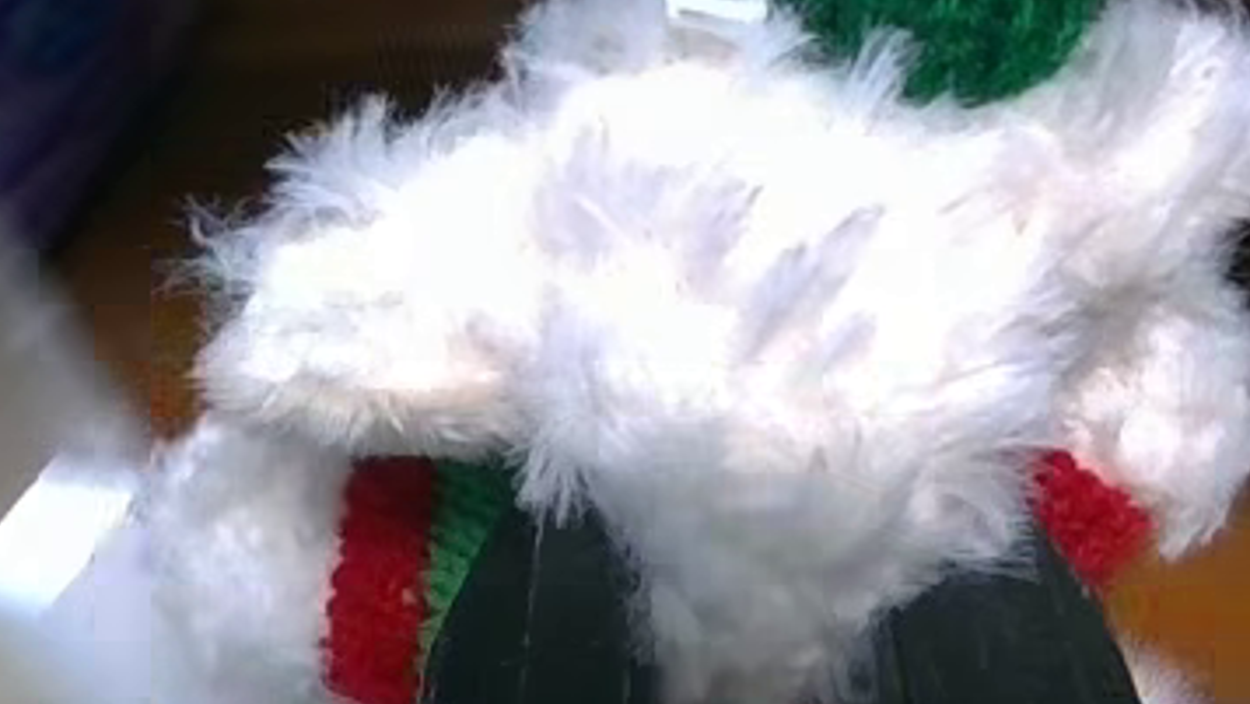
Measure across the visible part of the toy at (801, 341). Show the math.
Real size ≈ 5.0 cm
Endpoints: (516, 30), (1008, 566)
Size in the image = sqrt((1008 - 516)^2 + (566 - 30)^2) = 728 px
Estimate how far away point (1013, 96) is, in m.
0.093
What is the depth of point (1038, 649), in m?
0.074
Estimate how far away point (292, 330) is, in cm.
8.6
